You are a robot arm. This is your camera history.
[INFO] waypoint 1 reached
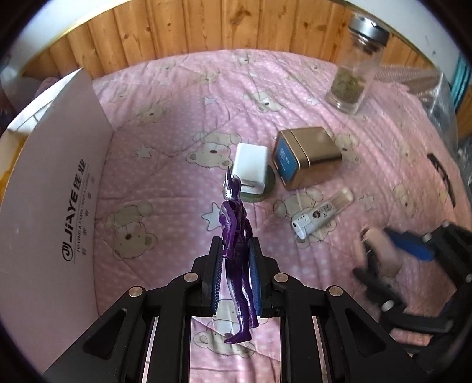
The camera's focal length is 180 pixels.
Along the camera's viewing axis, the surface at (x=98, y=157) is 18.0 centimeters out.
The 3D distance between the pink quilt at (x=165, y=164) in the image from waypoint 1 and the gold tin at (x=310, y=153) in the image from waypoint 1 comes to 15.0 centimeters.
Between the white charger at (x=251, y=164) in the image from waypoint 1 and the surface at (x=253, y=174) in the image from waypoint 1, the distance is 1.0 centimeters.
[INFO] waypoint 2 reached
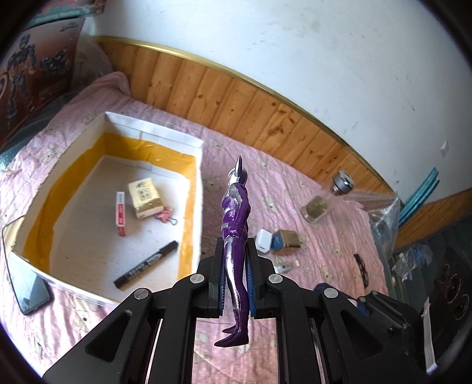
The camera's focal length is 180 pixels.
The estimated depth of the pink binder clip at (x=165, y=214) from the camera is 32.5 centimeters.
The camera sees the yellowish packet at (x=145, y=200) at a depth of 30.5 centimeters.
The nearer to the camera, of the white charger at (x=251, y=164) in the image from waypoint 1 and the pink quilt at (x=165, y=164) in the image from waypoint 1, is the white charger.
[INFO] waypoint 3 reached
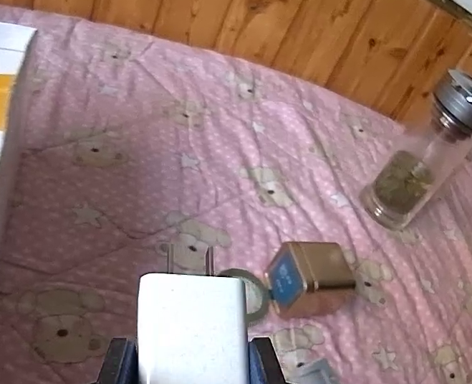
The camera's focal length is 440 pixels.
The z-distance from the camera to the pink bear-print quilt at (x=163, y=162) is 41.3 centimeters.
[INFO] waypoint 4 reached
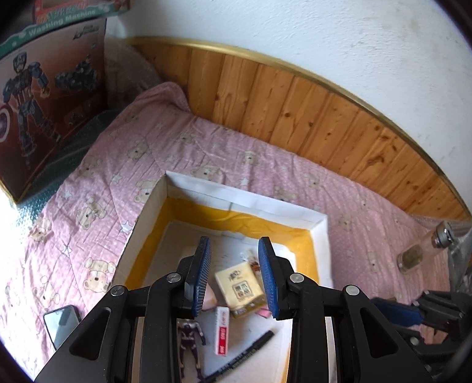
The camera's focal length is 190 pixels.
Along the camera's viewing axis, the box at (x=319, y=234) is 23.5 centimeters out.
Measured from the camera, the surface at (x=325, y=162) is 50.9 centimeters away.
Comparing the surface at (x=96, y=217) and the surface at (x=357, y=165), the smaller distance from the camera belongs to the surface at (x=96, y=217).
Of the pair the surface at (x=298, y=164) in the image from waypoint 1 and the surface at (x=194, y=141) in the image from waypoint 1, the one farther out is the surface at (x=194, y=141) in the image from waypoint 1.
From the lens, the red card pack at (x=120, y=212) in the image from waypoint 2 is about 25.5 centimeters away.
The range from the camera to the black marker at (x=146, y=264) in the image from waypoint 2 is 25.0 centimeters.
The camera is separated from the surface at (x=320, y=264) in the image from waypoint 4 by 21.2 centimeters.
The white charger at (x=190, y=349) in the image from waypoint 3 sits 10.8 centimeters from the camera.
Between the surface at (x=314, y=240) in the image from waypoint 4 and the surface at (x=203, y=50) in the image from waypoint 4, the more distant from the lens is the surface at (x=203, y=50) in the image from waypoint 4.
